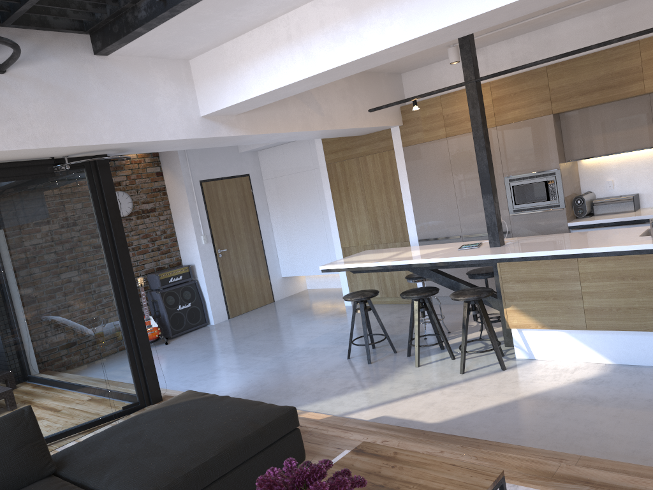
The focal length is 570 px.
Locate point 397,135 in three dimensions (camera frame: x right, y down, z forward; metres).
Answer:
(0.87, -1.44, 6.91)

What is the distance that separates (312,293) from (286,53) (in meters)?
5.97

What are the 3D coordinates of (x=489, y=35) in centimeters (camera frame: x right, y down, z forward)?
(162, -218, 564)

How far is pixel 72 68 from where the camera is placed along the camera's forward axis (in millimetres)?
3776

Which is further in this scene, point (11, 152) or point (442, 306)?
point (442, 306)

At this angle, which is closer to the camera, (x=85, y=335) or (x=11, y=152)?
(x=11, y=152)

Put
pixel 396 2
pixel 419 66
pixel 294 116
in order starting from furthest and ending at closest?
pixel 419 66 → pixel 294 116 → pixel 396 2

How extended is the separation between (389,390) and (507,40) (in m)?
3.93

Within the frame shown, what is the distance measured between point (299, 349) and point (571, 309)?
2.95 metres

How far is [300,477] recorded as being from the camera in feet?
5.65

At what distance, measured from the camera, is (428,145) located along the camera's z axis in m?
6.68

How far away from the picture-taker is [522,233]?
6.18 meters

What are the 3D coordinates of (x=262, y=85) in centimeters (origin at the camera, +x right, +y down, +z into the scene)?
(-46, -121, 406)

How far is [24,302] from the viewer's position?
13.7 ft

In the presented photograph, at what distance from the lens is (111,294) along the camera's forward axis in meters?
4.49

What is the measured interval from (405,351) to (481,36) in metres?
3.17

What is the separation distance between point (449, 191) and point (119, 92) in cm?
393

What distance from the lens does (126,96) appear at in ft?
13.3

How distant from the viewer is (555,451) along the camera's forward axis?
9.77 feet

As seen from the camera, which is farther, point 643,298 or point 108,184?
point 108,184

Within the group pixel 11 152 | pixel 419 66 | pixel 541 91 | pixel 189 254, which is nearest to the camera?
pixel 11 152

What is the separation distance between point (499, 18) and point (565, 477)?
7.85ft

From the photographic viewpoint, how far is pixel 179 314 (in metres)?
8.05
